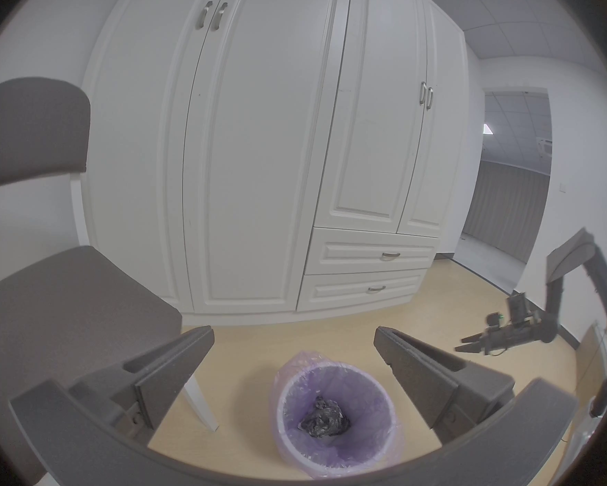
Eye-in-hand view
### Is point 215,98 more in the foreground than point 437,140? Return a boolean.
True

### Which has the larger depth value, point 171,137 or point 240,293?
point 240,293

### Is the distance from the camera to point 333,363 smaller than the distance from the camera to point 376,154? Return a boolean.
True

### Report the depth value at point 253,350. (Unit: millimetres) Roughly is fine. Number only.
586

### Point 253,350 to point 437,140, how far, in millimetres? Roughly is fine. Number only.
1152

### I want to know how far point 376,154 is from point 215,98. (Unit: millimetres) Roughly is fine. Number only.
526

